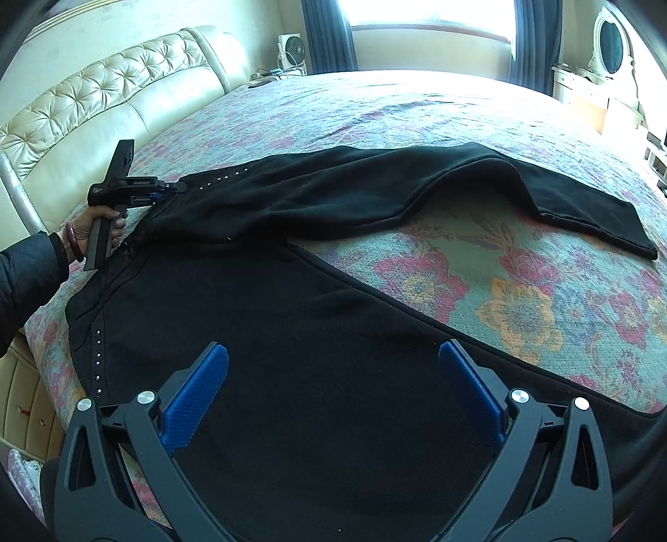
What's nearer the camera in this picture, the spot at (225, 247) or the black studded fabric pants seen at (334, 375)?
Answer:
The black studded fabric pants seen at (334, 375) sits closer.
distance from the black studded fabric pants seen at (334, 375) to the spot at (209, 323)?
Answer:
4.5 inches or so.
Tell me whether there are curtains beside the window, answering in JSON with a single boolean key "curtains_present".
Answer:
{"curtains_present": true}
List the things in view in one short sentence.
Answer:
There is a bed with a tufted headboard, a floral bedcover, a black garment, a hand with a black device, gripper jaws, a window, blue curtains, a small fan-like object and a white dresser with a mirror.
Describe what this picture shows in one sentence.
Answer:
A hand holding a black gripper-like device reaches toward a black studded garment spread over a floral bed in a bedroom, with another gripper's blue-padded jaws in the foreground.
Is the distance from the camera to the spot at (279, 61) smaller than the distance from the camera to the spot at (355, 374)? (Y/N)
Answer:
N
